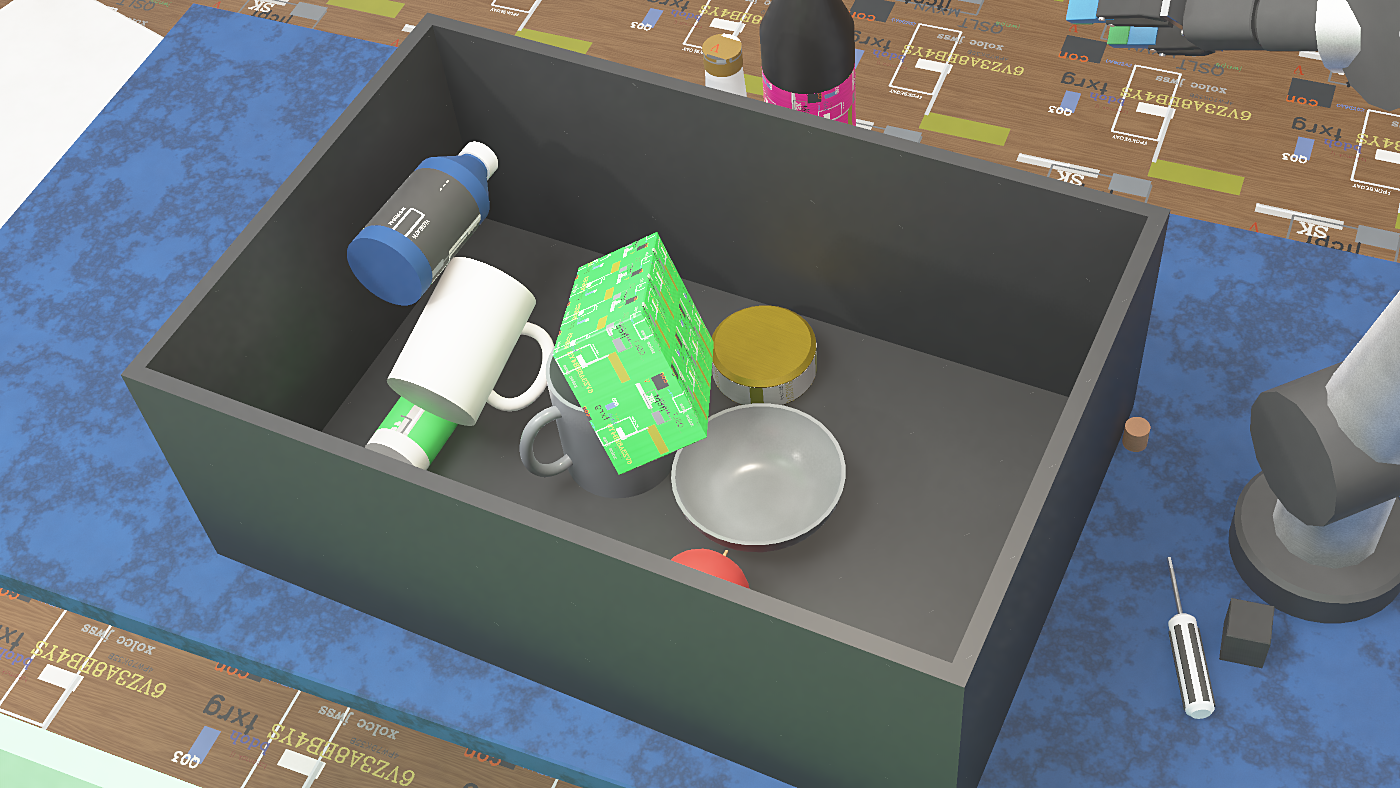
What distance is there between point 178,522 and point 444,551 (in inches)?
12.64

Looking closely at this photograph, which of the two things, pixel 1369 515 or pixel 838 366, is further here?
pixel 838 366

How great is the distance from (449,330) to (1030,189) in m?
0.435

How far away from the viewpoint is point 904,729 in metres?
1.046

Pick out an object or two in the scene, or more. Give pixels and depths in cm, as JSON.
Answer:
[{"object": "mug", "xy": [468, 344], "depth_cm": 129.3}, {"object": "box", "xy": [637, 354], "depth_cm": 109.7}]

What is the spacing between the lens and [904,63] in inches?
111.59

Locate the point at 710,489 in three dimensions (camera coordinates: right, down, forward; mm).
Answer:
(8, 73, 1329)

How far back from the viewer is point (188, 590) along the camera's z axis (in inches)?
52.08

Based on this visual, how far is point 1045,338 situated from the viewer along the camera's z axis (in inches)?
52.24

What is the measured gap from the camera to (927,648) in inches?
48.74

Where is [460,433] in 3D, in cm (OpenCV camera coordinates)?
(-19.2, 3.2, 139.3)

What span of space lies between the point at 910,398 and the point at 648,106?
1.011 ft

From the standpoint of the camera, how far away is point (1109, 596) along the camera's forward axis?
1256mm

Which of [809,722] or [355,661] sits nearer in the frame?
[809,722]

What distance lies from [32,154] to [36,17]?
27.7 centimetres

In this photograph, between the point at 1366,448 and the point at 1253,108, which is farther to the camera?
the point at 1253,108

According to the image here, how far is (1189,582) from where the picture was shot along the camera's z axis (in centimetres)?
125.8

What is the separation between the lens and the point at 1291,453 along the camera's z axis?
114.2 centimetres
